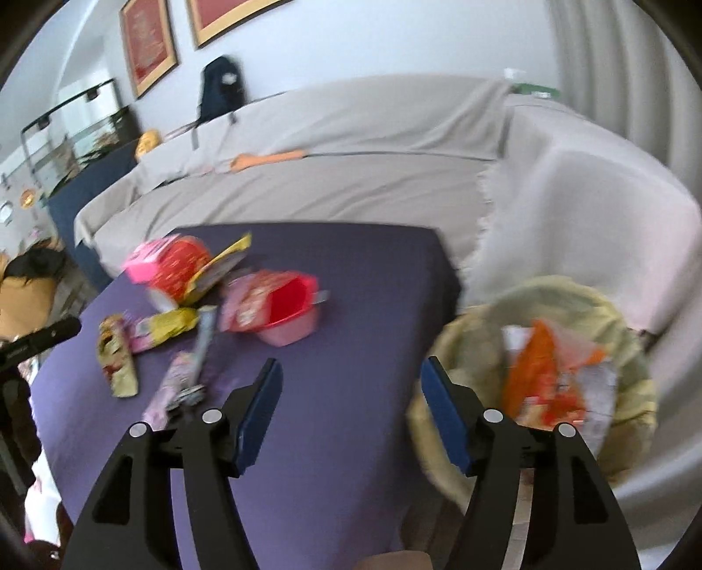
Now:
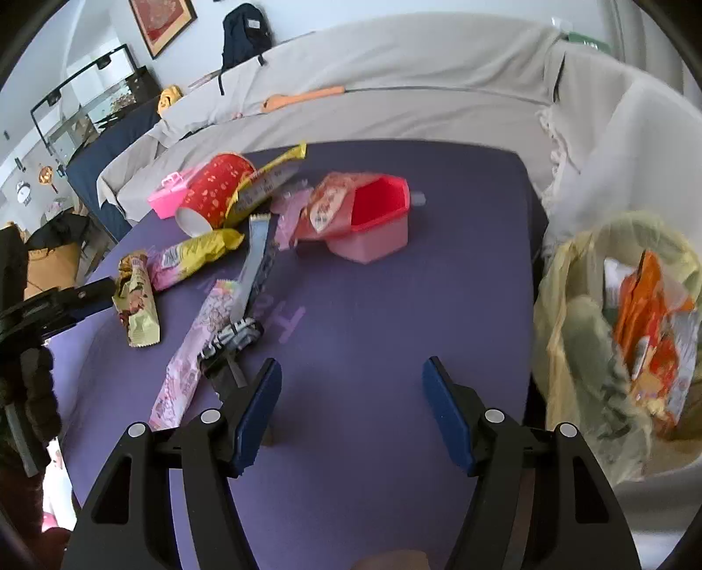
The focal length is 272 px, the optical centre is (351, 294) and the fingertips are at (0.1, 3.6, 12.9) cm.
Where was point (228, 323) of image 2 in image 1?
[186, 386]
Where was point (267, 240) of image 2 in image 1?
[211, 327]
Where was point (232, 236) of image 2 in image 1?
[190, 317]
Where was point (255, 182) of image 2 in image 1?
[207, 271]
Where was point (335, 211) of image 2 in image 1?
[257, 310]
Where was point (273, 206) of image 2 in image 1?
[222, 290]
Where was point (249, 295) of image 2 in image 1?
[200, 367]
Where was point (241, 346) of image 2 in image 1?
[194, 403]
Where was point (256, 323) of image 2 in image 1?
[204, 387]
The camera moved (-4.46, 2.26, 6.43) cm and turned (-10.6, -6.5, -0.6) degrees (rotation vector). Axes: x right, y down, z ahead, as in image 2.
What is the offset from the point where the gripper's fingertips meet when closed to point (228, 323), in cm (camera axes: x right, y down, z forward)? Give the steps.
In image 1: (186, 386)
Lens distortion: too large to triangulate
Depth ≈ 16.1 cm
Right of the camera ≈ -7.9 cm
Down from the camera ≈ 1.9 cm
Offset = (right, down, depth) - fingertips = (-7.9, 1.9, 16.1) - (0.1, 3.6, 12.9) = (-8.0, -1.7, 3.2) cm
Between the fingers? no
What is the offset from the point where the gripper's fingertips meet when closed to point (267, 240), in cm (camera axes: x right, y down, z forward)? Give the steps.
In image 1: (211, 327)
Lens distortion: too large to triangulate
Depth ≈ 17.2 cm
Right of the camera ≈ -5.6 cm
Down from the camera ≈ -3.6 cm
Offset = (right, down, depth) - fingertips = (-5.6, -3.6, 17.2) - (0.1, 3.6, 12.9) = (-5.7, -7.2, 4.3) cm
Between the fingers? no
